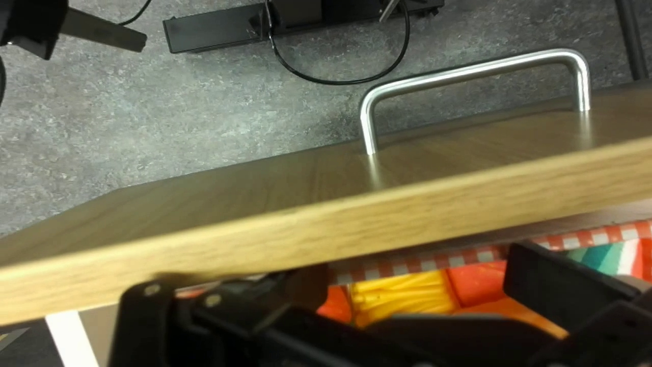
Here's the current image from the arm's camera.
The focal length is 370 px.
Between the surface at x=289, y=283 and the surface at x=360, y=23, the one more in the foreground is the surface at x=289, y=283.
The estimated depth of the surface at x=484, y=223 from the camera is 0.11 m.
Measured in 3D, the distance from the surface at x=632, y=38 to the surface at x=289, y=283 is 1.16 m.
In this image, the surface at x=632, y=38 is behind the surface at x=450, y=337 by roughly 0.82 m.
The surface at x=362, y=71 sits 0.93 m from the camera.
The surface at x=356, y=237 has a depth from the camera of 0.11 m.
